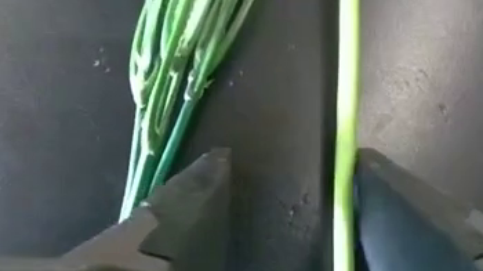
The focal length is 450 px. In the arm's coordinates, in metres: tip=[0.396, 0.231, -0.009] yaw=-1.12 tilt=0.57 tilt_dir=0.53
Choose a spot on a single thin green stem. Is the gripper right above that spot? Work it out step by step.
Single thin green stem: pixel (345, 50)
Spot straight below the gripper: (298, 173)
Offset right in the picture ≈ 0.012 m
Offset up in the picture ≈ 0.029 m
Picture right, in the arm's axes = (cos(yaw), sin(yaw)) = (cos(-1.12), sin(-1.12)) = (0.436, -0.900)
Picture up, in the arm's axes = (-sin(yaw), cos(yaw)) = (0.900, 0.436)
Move = offset right × picture right + offset up × picture up = 0.012 × (0.436, -0.900) + 0.029 × (0.900, 0.436) = (0.031, 0.002) m
Target = tip + move = (0.396, 0.231) + (0.031, 0.002) = (0.427, 0.233) m
Distance to move = √(0.031² + 0.002²) = 0.031 m
Lined up (within 0.02 m)? 0.031 ≥ 0.02, so no
